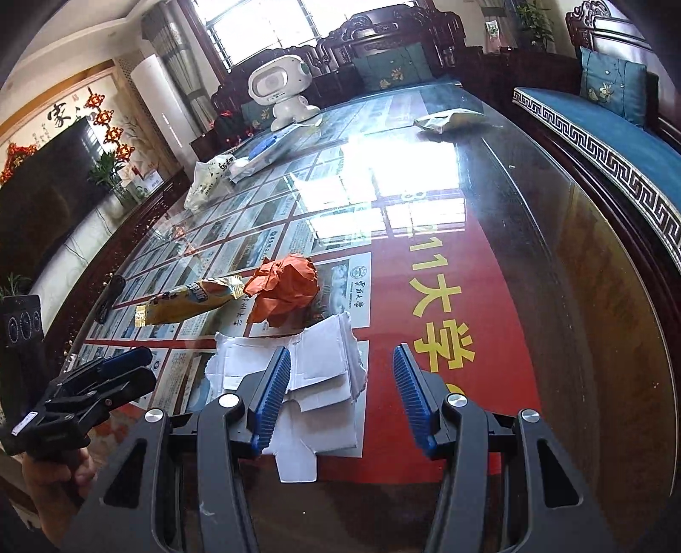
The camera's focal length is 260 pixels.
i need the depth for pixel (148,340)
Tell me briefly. Pixel (148,340) appears at a camera distance of 25.3 cm.
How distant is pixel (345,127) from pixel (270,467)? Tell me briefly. A straight line from pixel (270,467) to pixel (345,127) would be 64.9 cm long.
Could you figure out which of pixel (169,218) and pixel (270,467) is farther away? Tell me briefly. Between pixel (270,467) and pixel (169,218), the one that lies farther from the camera is pixel (169,218).
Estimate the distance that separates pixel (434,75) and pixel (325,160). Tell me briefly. Going straight from pixel (434,75) to pixel (325,160) covers 169.9 cm.
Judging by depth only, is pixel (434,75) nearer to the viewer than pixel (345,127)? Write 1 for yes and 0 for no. 0
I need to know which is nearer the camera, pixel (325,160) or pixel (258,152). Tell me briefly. Of pixel (325,160) and pixel (258,152), the camera is closer to pixel (325,160).
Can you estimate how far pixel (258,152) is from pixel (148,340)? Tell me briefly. The estimated distance from pixel (258,152) to pixel (148,340) is 45.8 cm.
